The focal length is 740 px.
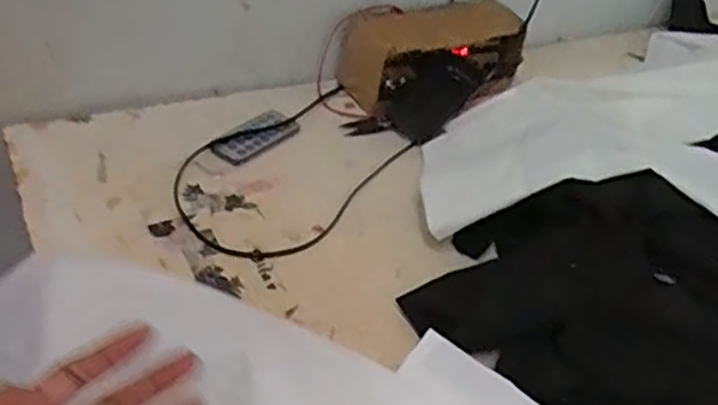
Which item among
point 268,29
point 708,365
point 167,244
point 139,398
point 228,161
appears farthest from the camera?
point 268,29

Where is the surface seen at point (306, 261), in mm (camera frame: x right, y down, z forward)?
(-39, 44, 553)

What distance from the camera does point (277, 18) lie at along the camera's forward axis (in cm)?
70.0

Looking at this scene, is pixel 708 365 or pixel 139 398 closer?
pixel 139 398

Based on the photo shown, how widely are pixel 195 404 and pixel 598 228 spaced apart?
299mm

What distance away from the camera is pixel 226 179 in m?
0.616

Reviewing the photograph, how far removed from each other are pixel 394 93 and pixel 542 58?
230 millimetres

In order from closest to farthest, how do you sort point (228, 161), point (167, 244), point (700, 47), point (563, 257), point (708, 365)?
point (708, 365), point (563, 257), point (167, 244), point (228, 161), point (700, 47)

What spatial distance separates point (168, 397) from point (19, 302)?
0.602ft

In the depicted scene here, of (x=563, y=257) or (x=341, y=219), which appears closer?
(x=563, y=257)

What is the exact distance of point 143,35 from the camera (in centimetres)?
60.2

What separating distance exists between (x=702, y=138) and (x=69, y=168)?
547 millimetres

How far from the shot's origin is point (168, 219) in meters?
0.570

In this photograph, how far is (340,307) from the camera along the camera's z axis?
1.716ft

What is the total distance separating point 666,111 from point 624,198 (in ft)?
0.684

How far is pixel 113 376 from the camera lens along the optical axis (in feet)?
1.122

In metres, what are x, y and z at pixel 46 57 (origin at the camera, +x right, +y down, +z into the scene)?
(-0.235, -0.109, 0.562)

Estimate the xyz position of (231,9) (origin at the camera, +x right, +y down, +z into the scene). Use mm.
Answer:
(-111, -167, 646)

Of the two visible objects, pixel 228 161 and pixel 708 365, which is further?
pixel 228 161

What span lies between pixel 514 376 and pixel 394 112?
12.18 inches

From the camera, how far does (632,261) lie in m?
0.493

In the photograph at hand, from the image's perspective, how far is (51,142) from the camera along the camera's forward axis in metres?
0.619

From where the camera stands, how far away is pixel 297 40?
2.427 ft
